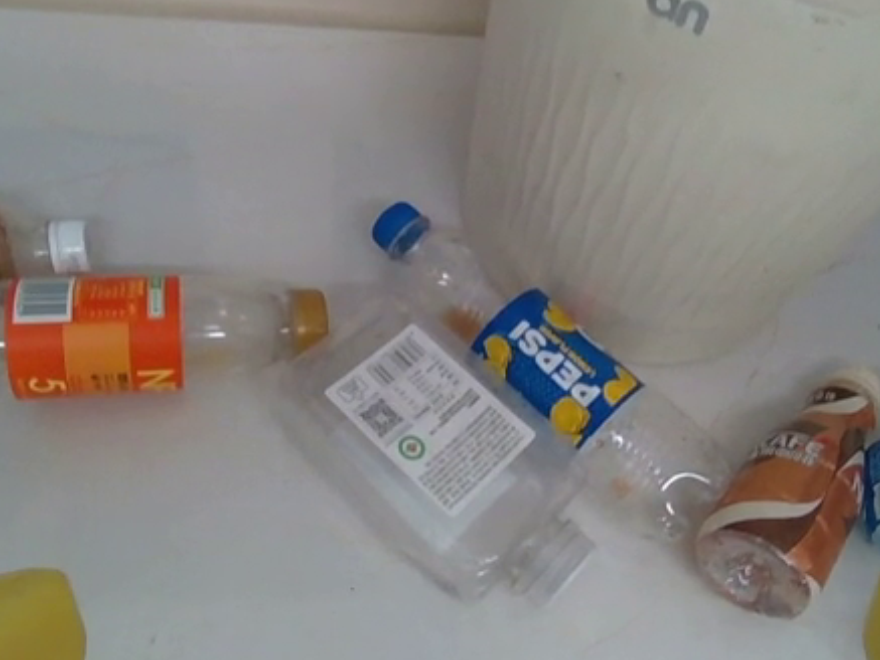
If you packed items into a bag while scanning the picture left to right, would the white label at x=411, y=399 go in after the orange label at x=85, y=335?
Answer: yes
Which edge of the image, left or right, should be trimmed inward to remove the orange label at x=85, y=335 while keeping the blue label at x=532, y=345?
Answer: left
